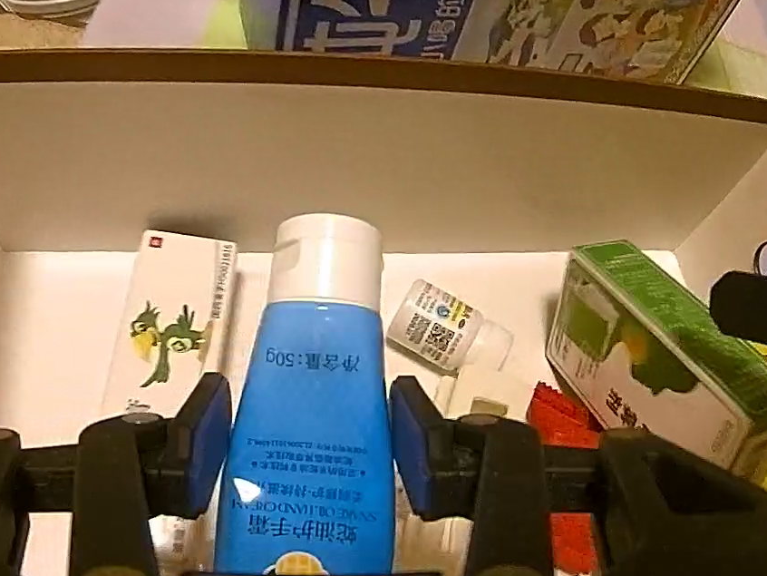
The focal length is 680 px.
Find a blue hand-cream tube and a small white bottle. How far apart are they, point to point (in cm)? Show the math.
Blue hand-cream tube: at (307, 395), depth ~ 13.7 cm
Small white bottle: at (439, 327), depth ~ 25.8 cm
Difference in the image plane ~ 5.1 cm
Depth difference = 25.8 - 13.7 = 12.1 cm
Total distance = sqrt(difference in the image plane**2 + depth difference**2) = sqrt(5.1**2 + 12.1**2) = 13.1 cm
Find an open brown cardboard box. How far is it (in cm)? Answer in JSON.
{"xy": [357, 68], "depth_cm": 20.8}
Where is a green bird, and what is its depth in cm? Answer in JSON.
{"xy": [174, 334], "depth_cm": 24.1}
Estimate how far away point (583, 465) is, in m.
0.09
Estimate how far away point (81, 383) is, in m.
0.25
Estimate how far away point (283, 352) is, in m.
0.14
